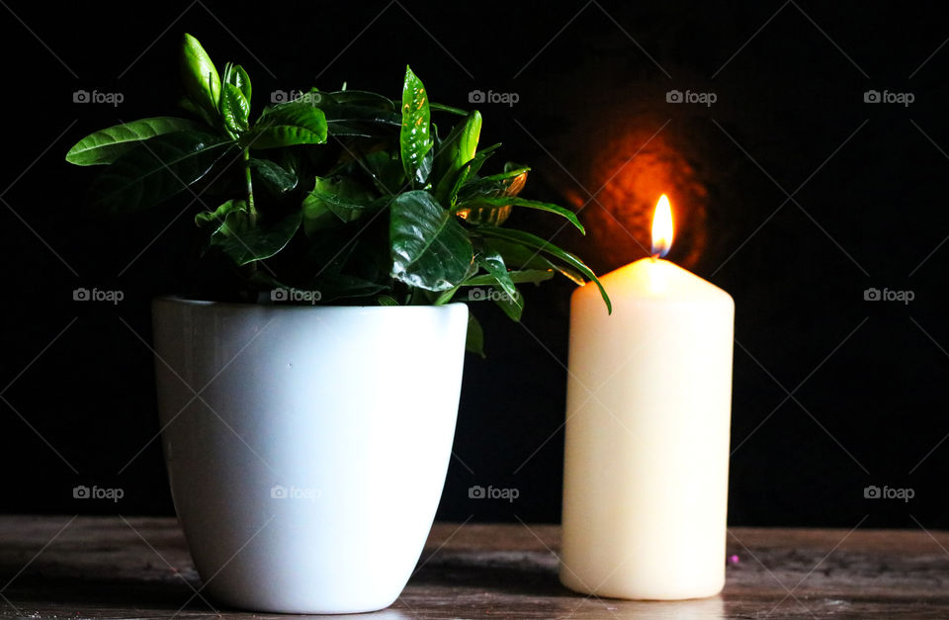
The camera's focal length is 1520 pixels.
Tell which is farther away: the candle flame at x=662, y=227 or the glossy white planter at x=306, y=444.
the candle flame

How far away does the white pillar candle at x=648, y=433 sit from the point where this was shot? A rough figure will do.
24 inches

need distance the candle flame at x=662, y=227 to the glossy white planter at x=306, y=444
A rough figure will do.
8 inches

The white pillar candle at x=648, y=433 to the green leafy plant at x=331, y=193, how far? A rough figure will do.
6 inches

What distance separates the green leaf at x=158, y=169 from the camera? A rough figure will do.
21 inches

